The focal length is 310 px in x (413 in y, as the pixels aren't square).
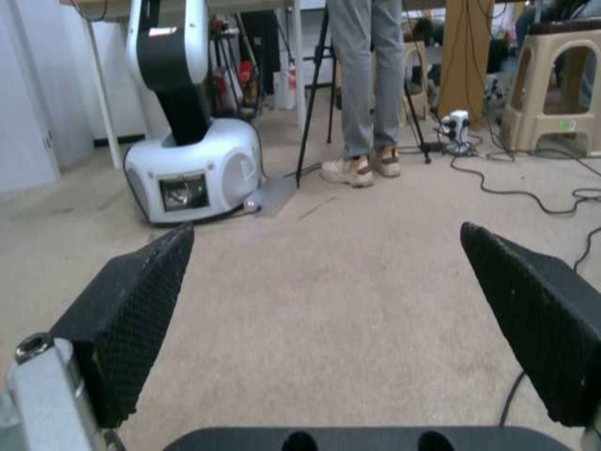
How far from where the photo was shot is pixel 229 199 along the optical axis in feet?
3.66

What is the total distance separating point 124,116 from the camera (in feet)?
6.60

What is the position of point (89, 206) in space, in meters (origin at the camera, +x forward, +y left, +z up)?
(1.345, 0.943, 0.065)

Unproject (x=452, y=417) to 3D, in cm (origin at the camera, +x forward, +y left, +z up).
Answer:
(53.1, -26.4, -25.2)

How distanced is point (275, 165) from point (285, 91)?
42.54 inches

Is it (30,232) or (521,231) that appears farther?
(30,232)

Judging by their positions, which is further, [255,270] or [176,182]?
[176,182]

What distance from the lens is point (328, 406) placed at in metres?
0.56

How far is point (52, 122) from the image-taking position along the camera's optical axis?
163.8 cm

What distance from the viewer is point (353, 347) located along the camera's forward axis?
2.179 feet

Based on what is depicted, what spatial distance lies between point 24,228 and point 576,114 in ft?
8.43

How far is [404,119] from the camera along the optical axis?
2006 mm

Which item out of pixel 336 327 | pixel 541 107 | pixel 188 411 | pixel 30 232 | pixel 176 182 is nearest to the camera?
pixel 188 411

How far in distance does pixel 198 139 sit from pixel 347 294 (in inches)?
29.24

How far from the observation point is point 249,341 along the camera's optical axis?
693 millimetres

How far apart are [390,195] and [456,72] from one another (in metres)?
1.10

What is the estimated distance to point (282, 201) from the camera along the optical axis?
124.4cm

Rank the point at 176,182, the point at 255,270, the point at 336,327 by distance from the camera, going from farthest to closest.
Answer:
1. the point at 176,182
2. the point at 255,270
3. the point at 336,327

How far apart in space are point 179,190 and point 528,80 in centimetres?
164.3

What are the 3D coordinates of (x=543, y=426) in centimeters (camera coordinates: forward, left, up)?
(50.8, -40.7, -25.3)

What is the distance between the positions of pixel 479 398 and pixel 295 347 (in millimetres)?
360

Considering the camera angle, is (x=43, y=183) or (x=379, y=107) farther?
(x=43, y=183)

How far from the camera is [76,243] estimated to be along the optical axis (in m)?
1.09
